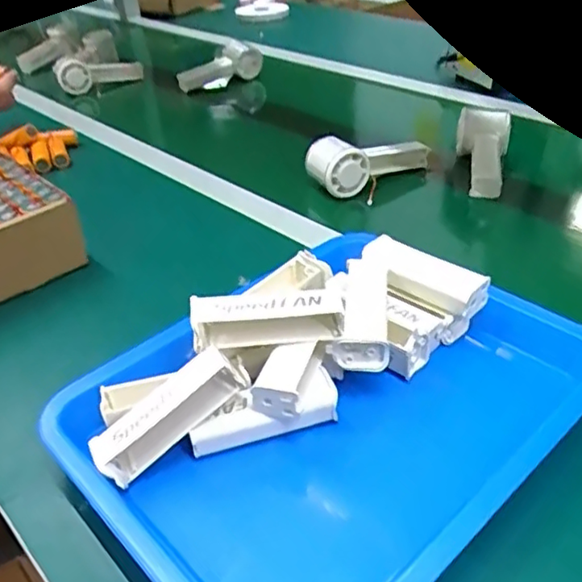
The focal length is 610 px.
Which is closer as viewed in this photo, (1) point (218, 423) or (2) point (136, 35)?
(1) point (218, 423)

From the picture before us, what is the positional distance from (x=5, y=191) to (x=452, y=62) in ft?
2.629

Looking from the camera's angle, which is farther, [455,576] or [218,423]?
[218,423]

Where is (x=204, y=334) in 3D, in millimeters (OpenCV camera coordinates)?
(-57, 28, 402)

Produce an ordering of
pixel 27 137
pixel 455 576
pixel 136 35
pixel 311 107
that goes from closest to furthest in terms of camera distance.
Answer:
pixel 455 576 → pixel 27 137 → pixel 311 107 → pixel 136 35

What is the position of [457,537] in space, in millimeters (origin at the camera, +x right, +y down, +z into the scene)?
(87, 128, 319)

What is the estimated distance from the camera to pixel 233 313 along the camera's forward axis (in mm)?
409

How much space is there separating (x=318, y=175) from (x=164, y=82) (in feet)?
4.820

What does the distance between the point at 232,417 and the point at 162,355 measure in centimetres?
9.4

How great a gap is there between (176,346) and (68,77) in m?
0.904

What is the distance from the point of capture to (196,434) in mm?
397

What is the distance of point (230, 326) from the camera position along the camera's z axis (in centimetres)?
40.8

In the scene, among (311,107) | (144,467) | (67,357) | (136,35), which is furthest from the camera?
(136,35)

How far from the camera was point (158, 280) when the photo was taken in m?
0.768

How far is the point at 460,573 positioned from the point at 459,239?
99.0 cm

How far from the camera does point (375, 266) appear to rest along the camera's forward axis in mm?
494

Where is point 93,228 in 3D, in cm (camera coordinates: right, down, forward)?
(-20.3, -6.4, 63.2)

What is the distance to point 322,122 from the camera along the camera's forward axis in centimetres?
158.5

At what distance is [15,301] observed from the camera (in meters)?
0.601

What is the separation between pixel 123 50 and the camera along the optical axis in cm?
180.9

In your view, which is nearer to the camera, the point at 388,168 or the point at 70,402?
the point at 70,402

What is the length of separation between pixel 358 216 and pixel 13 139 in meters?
0.555

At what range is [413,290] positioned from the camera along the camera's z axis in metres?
0.508
